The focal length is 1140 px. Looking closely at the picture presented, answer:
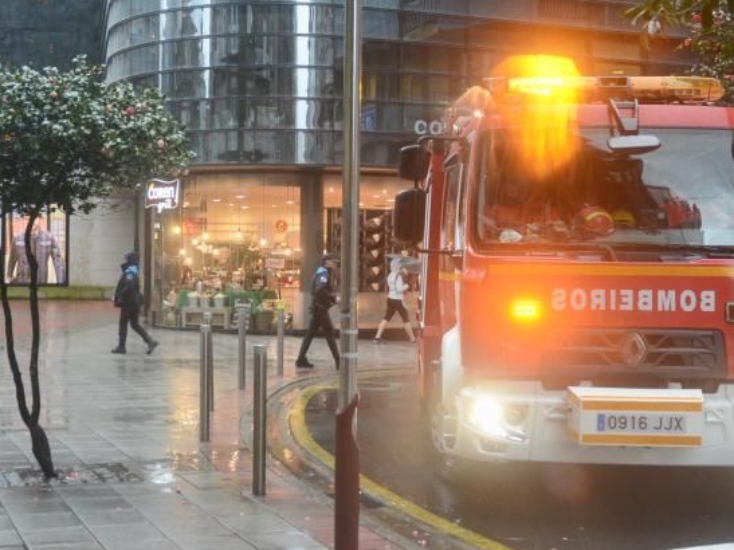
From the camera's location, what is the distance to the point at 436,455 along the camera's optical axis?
10139 millimetres

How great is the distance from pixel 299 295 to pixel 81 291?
1303cm

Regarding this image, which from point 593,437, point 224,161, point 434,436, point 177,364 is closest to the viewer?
point 593,437

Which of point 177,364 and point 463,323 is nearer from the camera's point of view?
point 463,323

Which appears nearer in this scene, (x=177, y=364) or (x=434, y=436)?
(x=434, y=436)

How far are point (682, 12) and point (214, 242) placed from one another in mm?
20708

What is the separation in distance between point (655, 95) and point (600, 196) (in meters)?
1.14

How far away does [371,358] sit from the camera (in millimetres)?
20461

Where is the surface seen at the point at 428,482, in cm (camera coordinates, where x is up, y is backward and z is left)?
(-162, -901, -48)

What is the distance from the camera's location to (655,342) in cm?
746

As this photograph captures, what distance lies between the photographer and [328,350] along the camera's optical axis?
21079mm

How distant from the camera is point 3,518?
278 inches

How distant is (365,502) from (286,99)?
18579 millimetres

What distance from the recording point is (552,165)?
7.88m

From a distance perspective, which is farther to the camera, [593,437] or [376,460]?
[376,460]

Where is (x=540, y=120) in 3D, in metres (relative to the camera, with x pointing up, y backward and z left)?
(1.07, -7.95, -1.19)

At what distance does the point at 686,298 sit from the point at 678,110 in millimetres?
1439

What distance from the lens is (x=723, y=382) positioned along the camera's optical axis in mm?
7609

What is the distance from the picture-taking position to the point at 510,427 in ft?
24.5

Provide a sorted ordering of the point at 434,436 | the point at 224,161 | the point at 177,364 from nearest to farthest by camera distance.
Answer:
the point at 434,436 → the point at 177,364 → the point at 224,161

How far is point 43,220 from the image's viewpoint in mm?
39605

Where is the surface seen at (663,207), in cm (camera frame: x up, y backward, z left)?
(45, -776, -196)

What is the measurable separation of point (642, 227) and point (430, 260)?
2.36m
